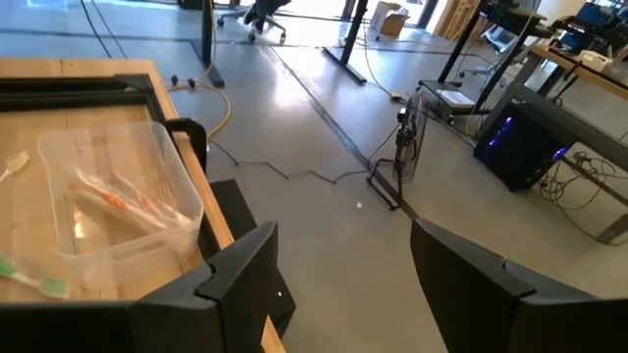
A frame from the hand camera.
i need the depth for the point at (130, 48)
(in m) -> Approx. 2.420 m.
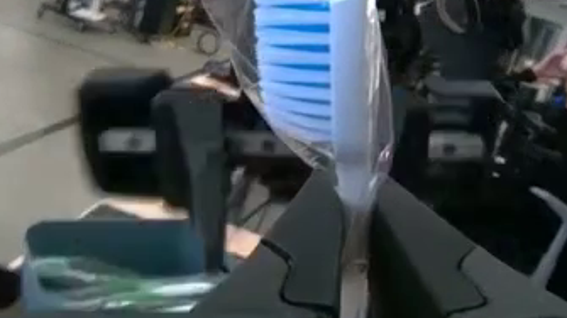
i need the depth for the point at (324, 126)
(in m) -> Approx. 0.096 m.
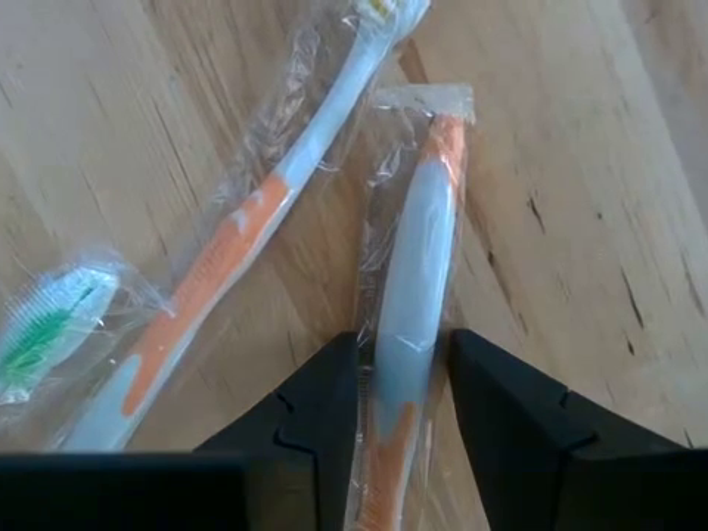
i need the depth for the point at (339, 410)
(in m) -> Approx. 0.074 m.
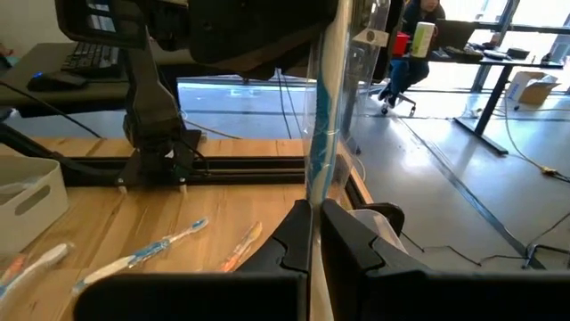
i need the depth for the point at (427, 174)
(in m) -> Approx. 2.248 m.
